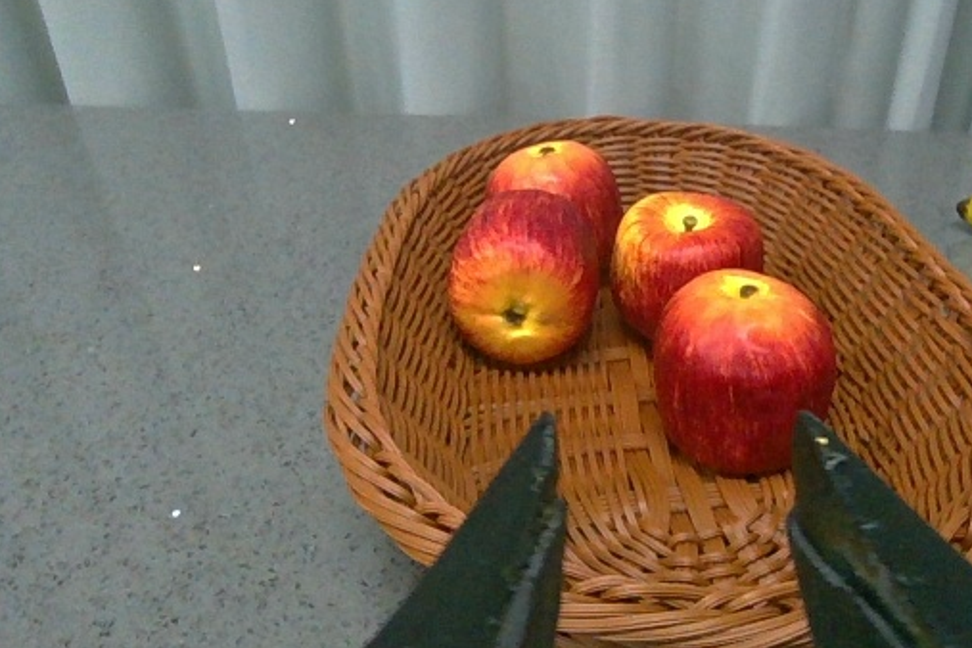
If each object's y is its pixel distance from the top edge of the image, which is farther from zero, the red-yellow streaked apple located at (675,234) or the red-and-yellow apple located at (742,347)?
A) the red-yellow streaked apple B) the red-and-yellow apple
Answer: B) the red-and-yellow apple
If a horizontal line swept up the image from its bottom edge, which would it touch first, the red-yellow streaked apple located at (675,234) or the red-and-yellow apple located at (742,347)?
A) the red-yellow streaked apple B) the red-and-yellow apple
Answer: B) the red-and-yellow apple
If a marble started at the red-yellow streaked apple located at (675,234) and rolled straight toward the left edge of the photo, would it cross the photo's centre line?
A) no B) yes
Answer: B) yes
